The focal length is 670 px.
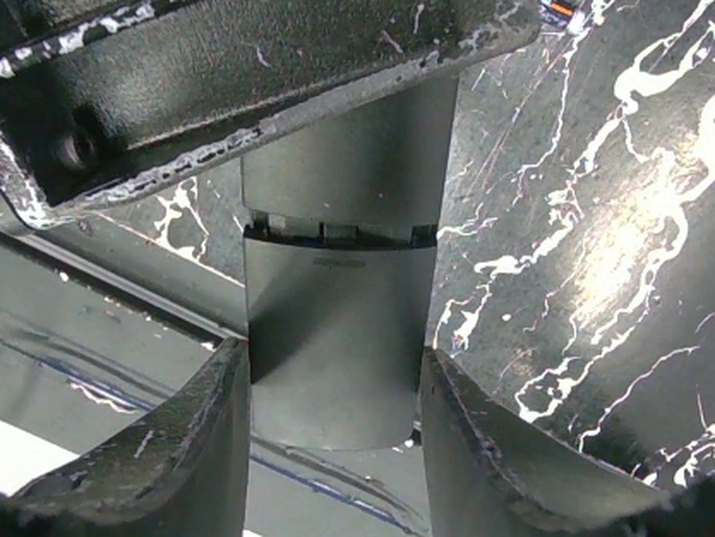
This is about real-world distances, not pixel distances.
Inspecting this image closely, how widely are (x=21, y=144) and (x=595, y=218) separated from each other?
273mm

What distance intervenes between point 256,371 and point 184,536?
0.201 ft

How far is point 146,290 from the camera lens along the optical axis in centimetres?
36.5

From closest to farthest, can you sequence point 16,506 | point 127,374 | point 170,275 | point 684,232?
point 16,506 → point 684,232 → point 170,275 → point 127,374

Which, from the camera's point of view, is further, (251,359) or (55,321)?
(55,321)

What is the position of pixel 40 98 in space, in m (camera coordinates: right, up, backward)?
(-0.048, 0.026, -0.101)

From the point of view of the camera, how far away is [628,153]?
302 millimetres

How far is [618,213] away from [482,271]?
6.9cm

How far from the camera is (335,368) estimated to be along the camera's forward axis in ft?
0.46

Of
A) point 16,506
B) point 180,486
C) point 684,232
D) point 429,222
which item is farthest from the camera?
point 684,232

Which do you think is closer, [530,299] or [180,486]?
[180,486]

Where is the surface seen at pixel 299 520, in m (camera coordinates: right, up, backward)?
(-0.037, -0.159, -0.421)

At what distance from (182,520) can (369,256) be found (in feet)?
0.24

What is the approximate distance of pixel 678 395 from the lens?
0.36m

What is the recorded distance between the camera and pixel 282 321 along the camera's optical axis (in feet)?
0.45

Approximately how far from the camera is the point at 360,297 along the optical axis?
133mm

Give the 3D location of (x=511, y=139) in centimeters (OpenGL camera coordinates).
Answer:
(7.0, 5.8, -30.5)

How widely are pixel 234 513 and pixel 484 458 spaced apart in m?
0.04

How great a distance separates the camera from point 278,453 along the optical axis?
0.40 m

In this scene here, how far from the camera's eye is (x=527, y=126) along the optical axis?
0.30 m

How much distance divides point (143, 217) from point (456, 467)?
11.05 inches

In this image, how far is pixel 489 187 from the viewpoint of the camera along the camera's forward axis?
1.037 feet

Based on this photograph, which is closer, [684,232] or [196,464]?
[196,464]
